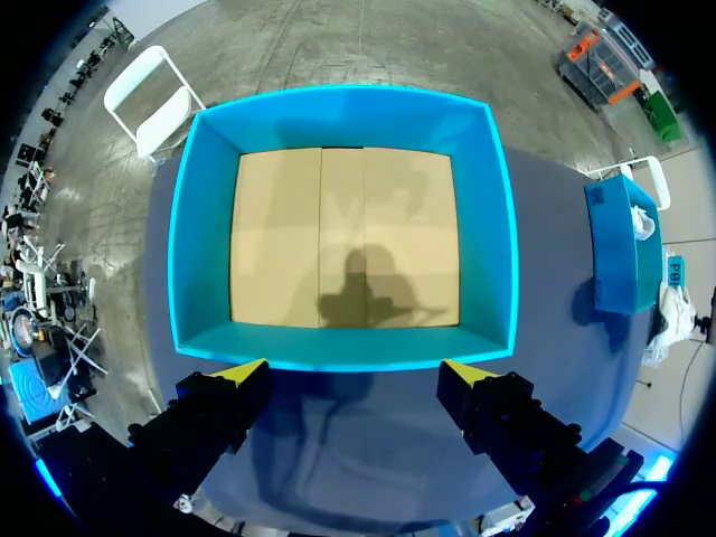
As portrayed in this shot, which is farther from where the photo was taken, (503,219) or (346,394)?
(346,394)

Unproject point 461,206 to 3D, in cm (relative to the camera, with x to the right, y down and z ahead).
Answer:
(15.8, -10.2, 32.1)

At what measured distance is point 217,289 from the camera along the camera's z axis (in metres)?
0.297

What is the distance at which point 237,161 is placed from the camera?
1.073 feet

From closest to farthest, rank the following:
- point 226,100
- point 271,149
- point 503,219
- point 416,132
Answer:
point 503,219 < point 416,132 < point 271,149 < point 226,100

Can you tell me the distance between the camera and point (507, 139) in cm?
110.5

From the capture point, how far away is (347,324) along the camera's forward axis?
13.17 inches

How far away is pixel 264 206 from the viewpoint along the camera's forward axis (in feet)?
1.098

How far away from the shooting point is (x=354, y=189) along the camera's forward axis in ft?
1.107

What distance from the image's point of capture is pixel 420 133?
287 millimetres

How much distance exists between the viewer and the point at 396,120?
10.25 inches

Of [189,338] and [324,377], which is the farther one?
[324,377]

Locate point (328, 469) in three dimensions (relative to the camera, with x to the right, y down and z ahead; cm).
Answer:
(-5.3, 37.8, 34.1)

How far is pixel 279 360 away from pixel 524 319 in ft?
1.321

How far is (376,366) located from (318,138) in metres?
0.314

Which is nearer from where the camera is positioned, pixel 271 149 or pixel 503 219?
pixel 503 219

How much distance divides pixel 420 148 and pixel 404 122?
7.4 cm

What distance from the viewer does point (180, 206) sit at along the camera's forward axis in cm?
20.6

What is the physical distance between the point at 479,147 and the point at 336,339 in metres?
0.305

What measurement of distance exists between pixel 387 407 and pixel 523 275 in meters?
0.327

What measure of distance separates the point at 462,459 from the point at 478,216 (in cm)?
47.1

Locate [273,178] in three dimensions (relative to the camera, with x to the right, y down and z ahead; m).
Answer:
(-0.129, -0.150, 0.335)

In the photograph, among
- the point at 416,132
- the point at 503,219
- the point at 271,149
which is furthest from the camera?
the point at 271,149
